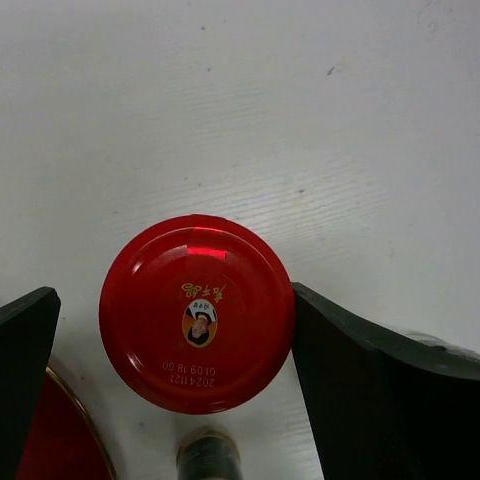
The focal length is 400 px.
Input: How far do I need to slide sideways to line up with the red cap? I need it in inches.
Output: right by 0.4 inches
Input: gripper has to go left to reach the round red tray located at (64, 447)?
Output: yes
Input: What's the depth of the red cap in this frame? I need it in inches.
Output: roughly 5.1 inches
